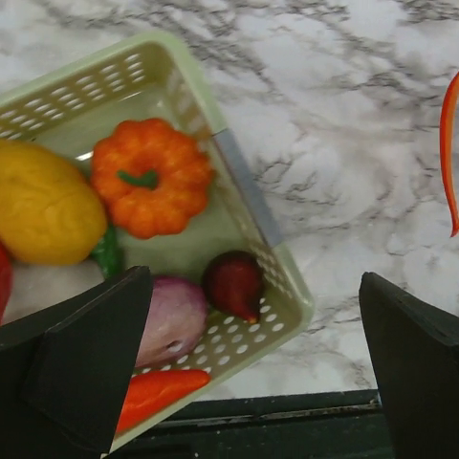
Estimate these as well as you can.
I'd like to know the width of the food seen at (152, 176).
I'd estimate 2.9 inches.

What is the distance between the camera and the carrot?
9.1 inches, roughly.

